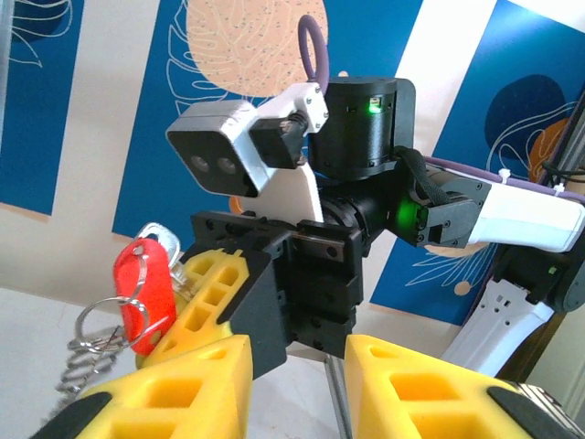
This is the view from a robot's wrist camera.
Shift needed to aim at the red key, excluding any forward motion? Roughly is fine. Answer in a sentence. Before approaching the red key, the arm must first move 2 inches left and 0 inches up.
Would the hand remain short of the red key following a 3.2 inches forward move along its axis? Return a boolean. false
